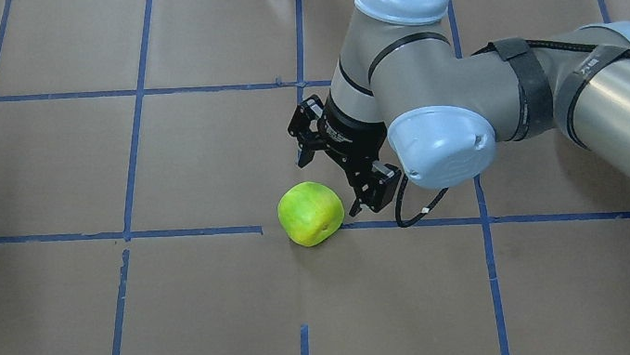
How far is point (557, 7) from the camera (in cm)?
101.5
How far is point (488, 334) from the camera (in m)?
0.809
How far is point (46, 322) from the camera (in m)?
0.848
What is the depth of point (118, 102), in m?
0.989
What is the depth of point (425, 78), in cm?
51.3
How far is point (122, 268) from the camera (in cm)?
87.2
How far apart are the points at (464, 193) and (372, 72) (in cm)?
38.7
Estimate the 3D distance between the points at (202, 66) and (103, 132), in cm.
18.4
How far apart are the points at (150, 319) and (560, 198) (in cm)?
57.0
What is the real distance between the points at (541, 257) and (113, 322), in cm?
56.4
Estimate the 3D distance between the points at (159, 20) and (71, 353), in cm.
54.8
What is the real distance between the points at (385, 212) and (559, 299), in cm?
24.8
